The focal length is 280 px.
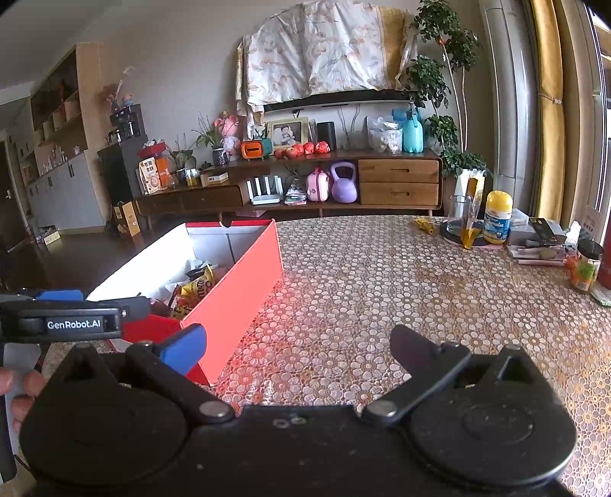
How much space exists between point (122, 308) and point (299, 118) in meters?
1.99

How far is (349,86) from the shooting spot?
1518 millimetres

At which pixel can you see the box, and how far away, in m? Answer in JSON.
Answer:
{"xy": [236, 294], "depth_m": 0.366}

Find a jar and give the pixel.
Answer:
(586, 265)

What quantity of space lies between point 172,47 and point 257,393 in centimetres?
264.7

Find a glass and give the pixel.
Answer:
[458,214]

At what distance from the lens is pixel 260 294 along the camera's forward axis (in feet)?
1.45

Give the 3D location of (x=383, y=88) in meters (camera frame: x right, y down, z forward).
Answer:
(0.514, -1.075, 1.503)

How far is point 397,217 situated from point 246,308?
474 millimetres

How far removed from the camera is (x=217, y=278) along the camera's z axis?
406mm

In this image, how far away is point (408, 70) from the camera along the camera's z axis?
4.386 ft

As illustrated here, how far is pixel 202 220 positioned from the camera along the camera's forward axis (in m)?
2.26

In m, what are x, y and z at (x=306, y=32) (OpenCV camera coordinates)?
(0.037, -1.461, 1.397)

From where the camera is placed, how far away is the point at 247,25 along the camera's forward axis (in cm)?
153.4

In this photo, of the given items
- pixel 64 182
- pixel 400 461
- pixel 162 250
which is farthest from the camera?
pixel 64 182

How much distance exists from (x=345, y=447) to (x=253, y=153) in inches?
78.64

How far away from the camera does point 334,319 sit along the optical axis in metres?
0.40

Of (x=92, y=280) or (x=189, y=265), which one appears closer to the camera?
(x=189, y=265)

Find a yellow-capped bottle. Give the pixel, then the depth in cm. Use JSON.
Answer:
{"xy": [496, 218], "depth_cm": 47.7}

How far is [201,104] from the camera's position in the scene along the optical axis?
197.1 cm

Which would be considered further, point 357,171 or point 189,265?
point 357,171
